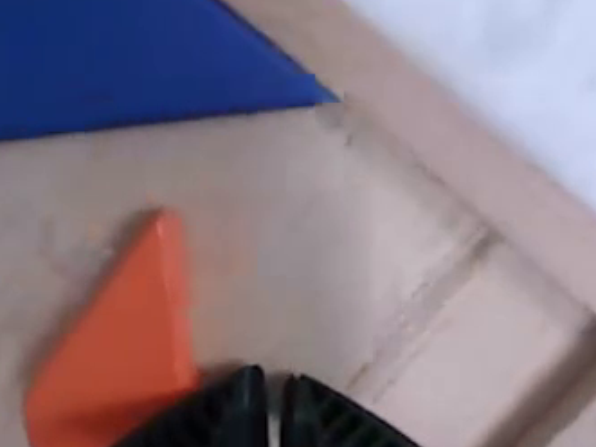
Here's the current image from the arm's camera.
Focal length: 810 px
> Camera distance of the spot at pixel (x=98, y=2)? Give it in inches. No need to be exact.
4 in, roughly.
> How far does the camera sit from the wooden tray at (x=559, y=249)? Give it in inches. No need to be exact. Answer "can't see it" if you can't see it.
Estimated at 5 in.
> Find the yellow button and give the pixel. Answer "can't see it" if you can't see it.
can't see it
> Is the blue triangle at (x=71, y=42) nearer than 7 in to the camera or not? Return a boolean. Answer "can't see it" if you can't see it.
true
